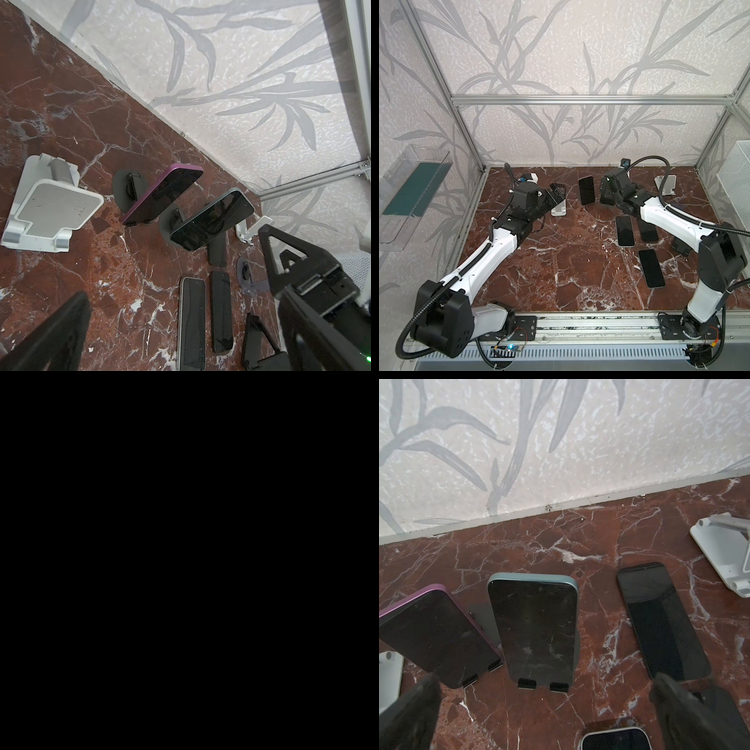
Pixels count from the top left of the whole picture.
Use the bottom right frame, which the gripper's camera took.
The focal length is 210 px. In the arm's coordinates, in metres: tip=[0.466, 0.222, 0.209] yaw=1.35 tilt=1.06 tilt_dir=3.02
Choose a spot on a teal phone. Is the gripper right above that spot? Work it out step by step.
Teal phone: at (533, 630)
Where the gripper would land: (569, 702)
Offset right in the picture ≈ -0.020 m
Offset up in the picture ≈ 0.046 m
Picture right, in the arm's axes = (cos(yaw), sin(yaw)) = (cos(1.35), sin(1.35)) = (0.219, 0.976)
Picture up, in the arm's axes = (-sin(yaw), cos(yaw)) = (-0.976, 0.219)
Move = offset right × picture right + offset up × picture up = -0.020 × (0.219, 0.976) + 0.046 × (-0.976, 0.219) = (-0.049, -0.009) m
Goal = tip + move = (0.466, 0.222) + (-0.049, -0.009) = (0.417, 0.213) m
Distance to move = √((-0.049)² + (-0.009)²) = 0.050 m
Lined up (within 0.02 m)? 0.050 ≥ 0.02, so no
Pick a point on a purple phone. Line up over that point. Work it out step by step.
Purple phone: at (435, 636)
Where the gripper would land: (569, 702)
Offset right in the picture ≈ -0.124 m
Offset up in the picture ≈ 0.051 m
Picture right, in the arm's axes = (cos(yaw), sin(yaw)) = (cos(1.35), sin(1.35)) = (0.219, 0.976)
Picture up, in the arm's axes = (-sin(yaw), cos(yaw)) = (-0.976, 0.219)
Move = offset right × picture right + offset up × picture up = -0.124 × (0.219, 0.976) + 0.051 × (-0.976, 0.219) = (-0.077, -0.110) m
Goal = tip + move = (0.466, 0.222) + (-0.077, -0.110) = (0.389, 0.112) m
Distance to move = √((-0.077)² + (-0.110)²) = 0.134 m
Lined up already (within 0.02 m)? 0.134 ≥ 0.02, so no
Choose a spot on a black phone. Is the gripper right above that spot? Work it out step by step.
Black phone: at (662, 620)
Where the gripper would land: (569, 702)
Offset right in the picture ≈ 0.130 m
Offset up in the picture ≈ 0.084 m
Picture right, in the arm's axes = (cos(yaw), sin(yaw)) = (cos(1.35), sin(1.35)) = (0.219, 0.976)
Picture up, in the arm's axes = (-sin(yaw), cos(yaw)) = (-0.976, 0.219)
Move = offset right × picture right + offset up × picture up = 0.130 × (0.219, 0.976) + 0.084 × (-0.976, 0.219) = (-0.054, 0.145) m
Goal = tip + move = (0.466, 0.222) + (-0.054, 0.145) = (0.412, 0.367) m
Distance to move = √((-0.054)² + 0.145²) = 0.155 m
Lined up (within 0.02 m)? 0.155 ≥ 0.02, so no
